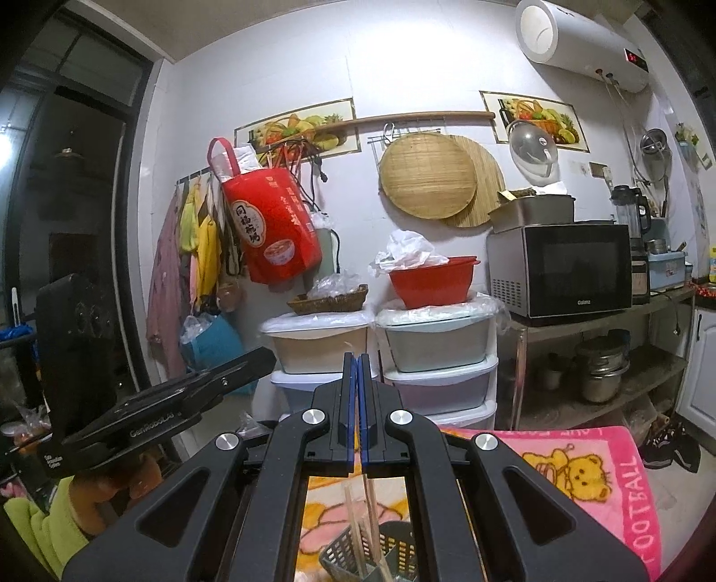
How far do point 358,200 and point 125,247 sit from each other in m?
1.26

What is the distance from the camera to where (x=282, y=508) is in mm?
45

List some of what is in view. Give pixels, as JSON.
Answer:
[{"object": "table", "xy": [595, 475]}]

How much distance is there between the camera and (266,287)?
3.632 feet

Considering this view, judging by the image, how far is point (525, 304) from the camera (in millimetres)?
682

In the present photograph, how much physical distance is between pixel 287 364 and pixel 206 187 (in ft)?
3.06

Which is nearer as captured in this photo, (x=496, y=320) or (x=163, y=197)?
(x=496, y=320)

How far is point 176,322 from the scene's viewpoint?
1070 mm

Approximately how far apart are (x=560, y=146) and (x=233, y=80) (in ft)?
5.73

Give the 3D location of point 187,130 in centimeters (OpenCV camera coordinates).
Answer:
(-95.4, -93.2, 113.8)

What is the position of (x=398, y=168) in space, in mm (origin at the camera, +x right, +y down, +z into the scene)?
(169, -494, 987)

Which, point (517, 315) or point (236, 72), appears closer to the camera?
point (517, 315)

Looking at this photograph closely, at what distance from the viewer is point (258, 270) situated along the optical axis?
950mm

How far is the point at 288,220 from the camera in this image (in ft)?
2.83

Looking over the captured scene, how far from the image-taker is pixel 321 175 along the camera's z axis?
1.03 metres

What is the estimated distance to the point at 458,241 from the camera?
1.01 metres

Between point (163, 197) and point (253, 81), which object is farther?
point (163, 197)

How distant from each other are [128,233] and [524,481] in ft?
5.56
